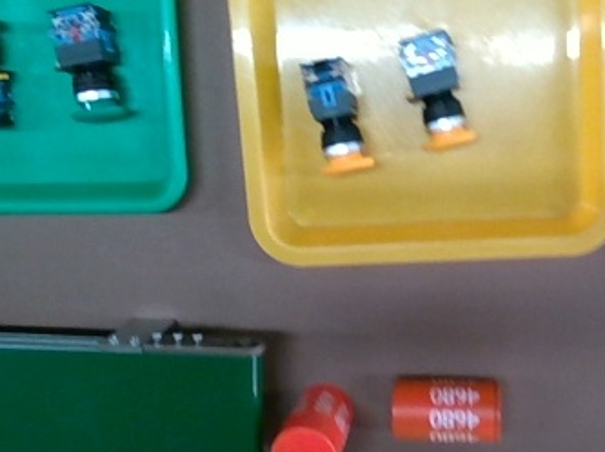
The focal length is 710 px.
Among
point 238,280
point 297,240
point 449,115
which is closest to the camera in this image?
point 449,115

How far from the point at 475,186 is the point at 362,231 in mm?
90

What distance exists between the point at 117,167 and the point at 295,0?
18.4 centimetres

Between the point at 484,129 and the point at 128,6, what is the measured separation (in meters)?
0.27

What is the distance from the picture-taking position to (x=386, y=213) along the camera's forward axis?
52.3 cm

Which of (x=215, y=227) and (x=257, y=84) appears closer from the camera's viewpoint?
(x=257, y=84)

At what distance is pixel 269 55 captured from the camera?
0.51m

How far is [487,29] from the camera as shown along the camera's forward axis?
1.590 ft

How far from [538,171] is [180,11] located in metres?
0.28

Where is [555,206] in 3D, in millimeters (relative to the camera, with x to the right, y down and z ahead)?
(185, -15, 496)

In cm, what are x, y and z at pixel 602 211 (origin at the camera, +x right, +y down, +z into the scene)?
(20.8, -1.0, 46.4)

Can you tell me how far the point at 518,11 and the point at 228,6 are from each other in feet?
0.68

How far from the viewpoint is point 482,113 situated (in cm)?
49.6

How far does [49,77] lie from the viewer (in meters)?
0.56

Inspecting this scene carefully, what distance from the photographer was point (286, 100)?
0.52 m

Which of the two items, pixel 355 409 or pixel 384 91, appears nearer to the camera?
pixel 384 91

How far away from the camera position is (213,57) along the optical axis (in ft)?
1.74

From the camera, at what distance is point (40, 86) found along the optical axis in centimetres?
56.0

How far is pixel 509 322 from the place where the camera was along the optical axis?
516 millimetres

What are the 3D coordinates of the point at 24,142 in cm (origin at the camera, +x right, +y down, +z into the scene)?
(-20.7, -6.3, 57.0)

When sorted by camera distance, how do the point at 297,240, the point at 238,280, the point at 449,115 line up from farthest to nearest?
the point at 238,280 → the point at 297,240 → the point at 449,115

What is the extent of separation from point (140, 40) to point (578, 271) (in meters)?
0.36

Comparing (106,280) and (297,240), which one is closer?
(297,240)
